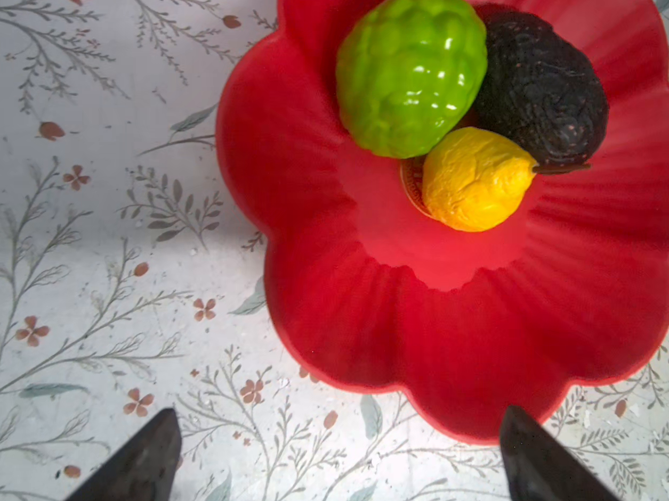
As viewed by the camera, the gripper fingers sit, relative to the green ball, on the left.
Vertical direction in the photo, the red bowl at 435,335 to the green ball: up.
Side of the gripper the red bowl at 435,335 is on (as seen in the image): right
